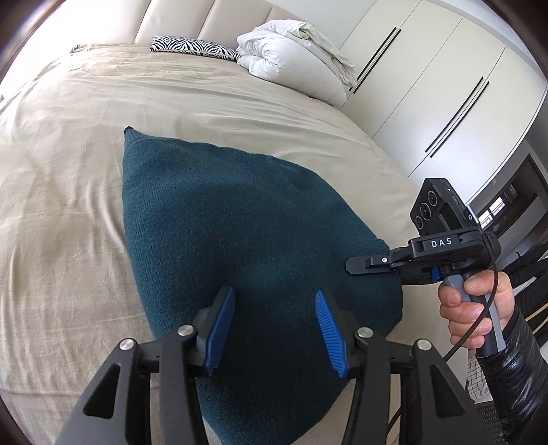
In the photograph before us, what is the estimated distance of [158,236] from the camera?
0.395 feet

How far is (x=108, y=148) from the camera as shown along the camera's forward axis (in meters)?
0.19

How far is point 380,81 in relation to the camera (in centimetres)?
138.7

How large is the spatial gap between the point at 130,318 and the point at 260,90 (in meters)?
0.76

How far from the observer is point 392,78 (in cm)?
129.5

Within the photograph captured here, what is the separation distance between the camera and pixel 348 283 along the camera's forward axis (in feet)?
0.59

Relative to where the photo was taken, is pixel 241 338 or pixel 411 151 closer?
pixel 241 338

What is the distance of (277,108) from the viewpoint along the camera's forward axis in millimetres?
528

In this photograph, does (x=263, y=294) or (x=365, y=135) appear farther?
(x=365, y=135)

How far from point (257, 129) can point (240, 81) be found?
0.45 m

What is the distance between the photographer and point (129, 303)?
126 millimetres

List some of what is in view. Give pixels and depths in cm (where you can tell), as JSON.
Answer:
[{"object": "zebra-print pillow", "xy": [195, 48]}, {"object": "dark teal knitted garment", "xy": [247, 240], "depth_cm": 15.1}, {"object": "beige bed sheet", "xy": [69, 212]}, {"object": "white bundled duvet", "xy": [295, 58], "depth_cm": 73.4}]

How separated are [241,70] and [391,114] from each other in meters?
1.35

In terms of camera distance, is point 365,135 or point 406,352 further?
point 365,135

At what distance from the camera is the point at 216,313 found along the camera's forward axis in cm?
8.9

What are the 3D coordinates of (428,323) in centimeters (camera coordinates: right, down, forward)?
(28.8, 16.3, 28.8)

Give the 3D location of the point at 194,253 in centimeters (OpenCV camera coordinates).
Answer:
(-4.9, 1.1, 12.4)

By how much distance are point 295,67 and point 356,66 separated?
4.603 feet
